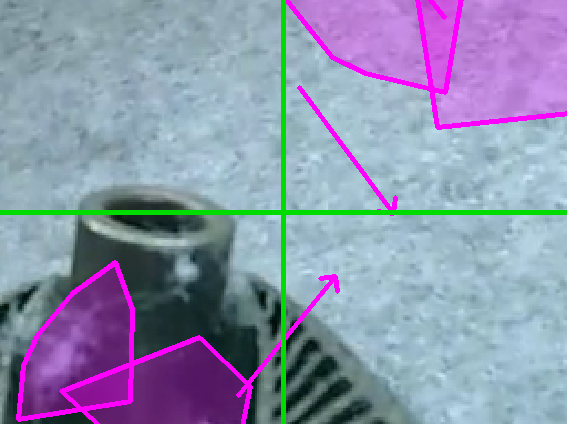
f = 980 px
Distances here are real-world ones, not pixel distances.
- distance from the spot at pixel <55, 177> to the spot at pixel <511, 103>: 11 cm.
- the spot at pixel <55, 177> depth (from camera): 24 cm.
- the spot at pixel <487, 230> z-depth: 22 cm.
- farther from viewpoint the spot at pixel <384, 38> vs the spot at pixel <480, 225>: The spot at pixel <384, 38>.
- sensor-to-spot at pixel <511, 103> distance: 24 cm.
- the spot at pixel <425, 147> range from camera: 23 cm.
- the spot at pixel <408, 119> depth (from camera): 24 cm.
